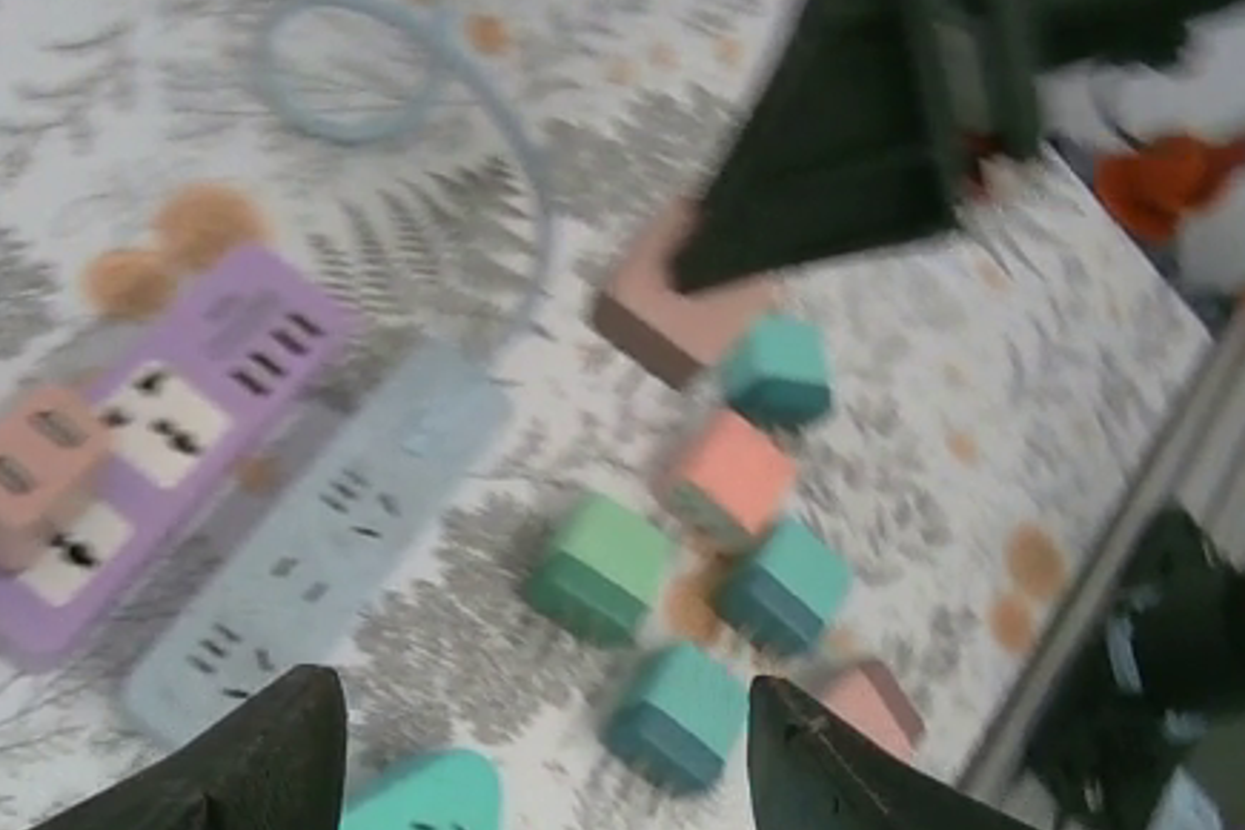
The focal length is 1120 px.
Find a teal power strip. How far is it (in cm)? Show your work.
Position in the image: (356, 508)
Edges: (270, 512), (368, 596)
Apparent size = sqrt((368 - 270)**2 + (596 - 512)**2) = 129 px
True size ~ 4.2 cm
Depth = focal length * true size / apparent size = 1120 * 4.2 / 129 = 36.5 cm
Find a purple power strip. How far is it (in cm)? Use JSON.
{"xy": [210, 379], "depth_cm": 36.9}
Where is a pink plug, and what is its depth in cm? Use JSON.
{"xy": [24, 479], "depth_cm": 28.9}
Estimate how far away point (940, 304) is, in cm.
58.4
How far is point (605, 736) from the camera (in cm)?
41.7
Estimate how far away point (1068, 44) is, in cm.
27.5
